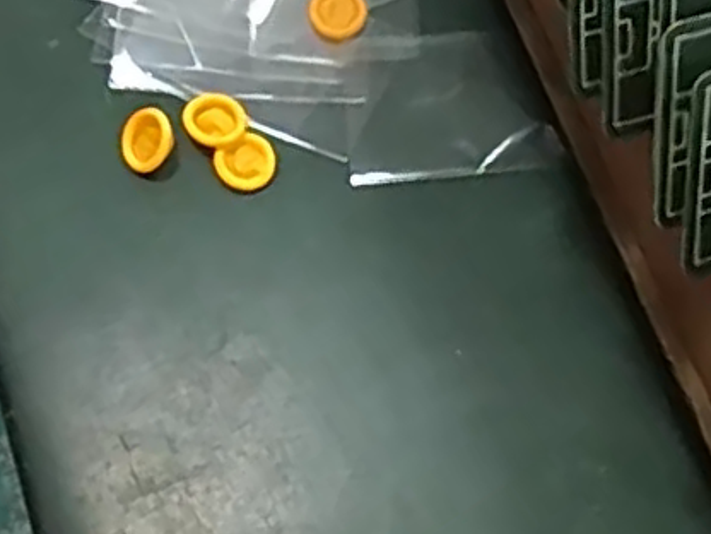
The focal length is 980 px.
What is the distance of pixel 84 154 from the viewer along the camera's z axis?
32.8 centimetres

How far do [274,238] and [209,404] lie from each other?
59mm

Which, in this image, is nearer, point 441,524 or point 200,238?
point 441,524

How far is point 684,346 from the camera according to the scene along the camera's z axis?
0.281m

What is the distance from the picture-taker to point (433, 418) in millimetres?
297

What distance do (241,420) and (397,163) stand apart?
10.1cm

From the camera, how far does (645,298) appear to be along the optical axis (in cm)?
29.1

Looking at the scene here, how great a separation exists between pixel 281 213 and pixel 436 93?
7.0 centimetres

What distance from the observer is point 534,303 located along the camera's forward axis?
0.310 meters

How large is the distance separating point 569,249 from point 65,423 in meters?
0.166

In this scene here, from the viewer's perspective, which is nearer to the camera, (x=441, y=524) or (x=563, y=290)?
(x=441, y=524)

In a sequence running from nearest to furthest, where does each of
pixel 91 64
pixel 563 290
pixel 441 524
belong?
pixel 441 524, pixel 563 290, pixel 91 64

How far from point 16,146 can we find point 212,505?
0.140 m

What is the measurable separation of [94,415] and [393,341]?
0.307 feet

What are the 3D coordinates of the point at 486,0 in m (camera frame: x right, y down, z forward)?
(0.048, -0.097, 0.357)

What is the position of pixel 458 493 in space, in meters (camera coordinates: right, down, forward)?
(0.030, 0.066, 0.287)

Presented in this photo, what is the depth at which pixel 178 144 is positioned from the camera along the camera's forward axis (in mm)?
326

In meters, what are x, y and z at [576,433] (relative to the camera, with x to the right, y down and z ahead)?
(0.067, 0.050, 0.294)

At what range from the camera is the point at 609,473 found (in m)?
0.288

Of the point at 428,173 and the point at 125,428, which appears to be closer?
the point at 125,428

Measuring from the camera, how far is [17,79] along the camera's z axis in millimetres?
341

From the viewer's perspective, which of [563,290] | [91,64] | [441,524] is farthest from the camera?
[91,64]

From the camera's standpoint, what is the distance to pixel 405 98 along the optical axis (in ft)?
1.119
